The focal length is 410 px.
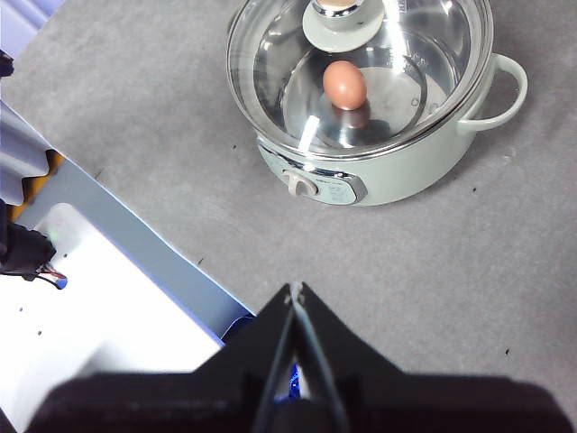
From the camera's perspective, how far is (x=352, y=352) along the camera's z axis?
87 millimetres

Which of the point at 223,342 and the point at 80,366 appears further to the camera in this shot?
the point at 80,366

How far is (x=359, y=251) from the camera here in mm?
456

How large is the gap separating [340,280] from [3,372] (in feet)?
1.496

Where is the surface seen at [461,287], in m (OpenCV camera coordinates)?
(0.169, 0.074, 0.417)

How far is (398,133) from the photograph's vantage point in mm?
443

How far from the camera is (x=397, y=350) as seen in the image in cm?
41.6

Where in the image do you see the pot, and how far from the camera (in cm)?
(379, 172), 36.1 cm

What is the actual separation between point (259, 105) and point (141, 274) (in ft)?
0.880

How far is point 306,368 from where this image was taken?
103 millimetres

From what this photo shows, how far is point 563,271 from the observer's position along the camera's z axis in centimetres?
39.7

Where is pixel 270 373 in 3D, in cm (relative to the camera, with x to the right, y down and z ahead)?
(-0.5, 3.1, 8.1)

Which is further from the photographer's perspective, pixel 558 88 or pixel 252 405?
pixel 558 88

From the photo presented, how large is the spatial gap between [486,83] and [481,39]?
37 millimetres

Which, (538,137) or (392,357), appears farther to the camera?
(538,137)

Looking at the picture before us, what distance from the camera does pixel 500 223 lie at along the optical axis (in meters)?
0.426

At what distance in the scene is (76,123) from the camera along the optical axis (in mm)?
631

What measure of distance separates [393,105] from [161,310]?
14.27 inches
